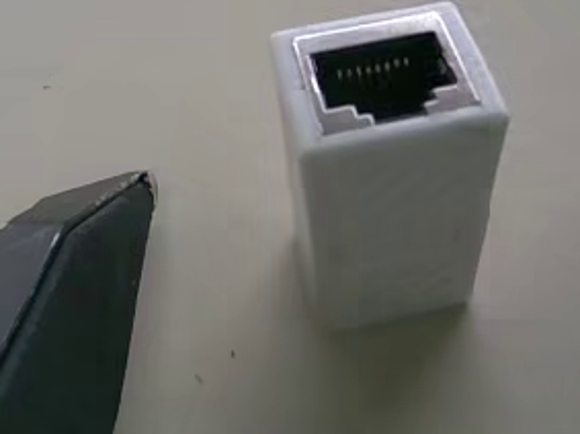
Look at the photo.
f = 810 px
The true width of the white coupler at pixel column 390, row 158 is 0.8in.
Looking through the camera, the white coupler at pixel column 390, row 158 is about 3.1in away.
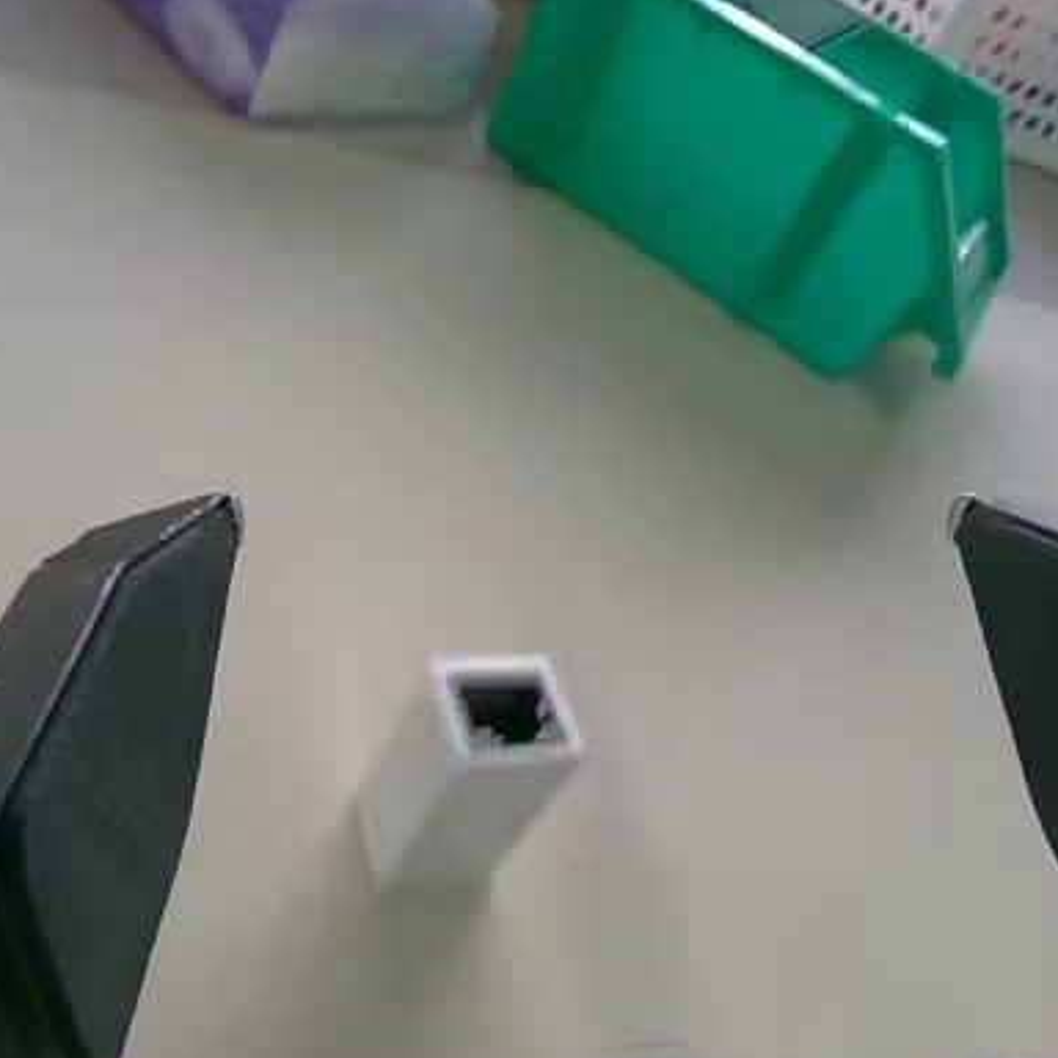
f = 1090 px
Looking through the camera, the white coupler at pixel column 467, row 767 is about 5.7in away.
